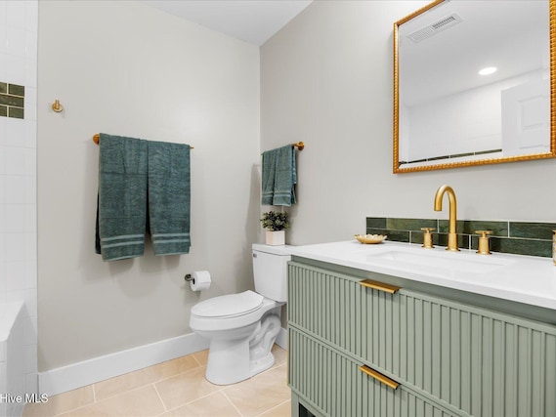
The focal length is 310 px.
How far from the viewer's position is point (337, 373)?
1.12m

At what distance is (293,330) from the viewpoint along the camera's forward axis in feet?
4.33

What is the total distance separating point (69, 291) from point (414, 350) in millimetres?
1838

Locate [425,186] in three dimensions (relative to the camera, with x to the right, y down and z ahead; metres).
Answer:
(0.67, -0.10, 1.40)

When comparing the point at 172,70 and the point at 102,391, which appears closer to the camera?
the point at 102,391

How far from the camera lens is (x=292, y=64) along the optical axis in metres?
2.17

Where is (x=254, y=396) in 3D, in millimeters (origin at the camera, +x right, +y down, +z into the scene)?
(-129, 1028, 1671)

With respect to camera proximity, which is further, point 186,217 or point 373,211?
point 186,217

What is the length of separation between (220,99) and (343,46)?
39.0 inches

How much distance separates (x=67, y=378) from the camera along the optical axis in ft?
5.68

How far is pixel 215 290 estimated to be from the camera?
230 centimetres

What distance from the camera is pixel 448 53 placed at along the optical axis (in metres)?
1.34

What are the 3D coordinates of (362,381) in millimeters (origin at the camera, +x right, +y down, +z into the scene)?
(280, 577, 1024)

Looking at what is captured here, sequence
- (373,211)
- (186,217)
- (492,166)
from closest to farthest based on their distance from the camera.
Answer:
(492,166) < (373,211) < (186,217)

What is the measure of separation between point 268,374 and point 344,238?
97cm

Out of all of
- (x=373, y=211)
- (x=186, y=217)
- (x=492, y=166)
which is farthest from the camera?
(x=186, y=217)

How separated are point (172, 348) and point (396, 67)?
86.0 inches

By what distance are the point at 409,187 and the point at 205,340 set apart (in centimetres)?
175

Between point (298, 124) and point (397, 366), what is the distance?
1621 millimetres

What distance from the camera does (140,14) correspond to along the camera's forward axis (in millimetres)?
1988

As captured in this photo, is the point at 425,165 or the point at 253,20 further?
the point at 253,20

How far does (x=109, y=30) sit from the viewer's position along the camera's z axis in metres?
1.88

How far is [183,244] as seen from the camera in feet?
6.60
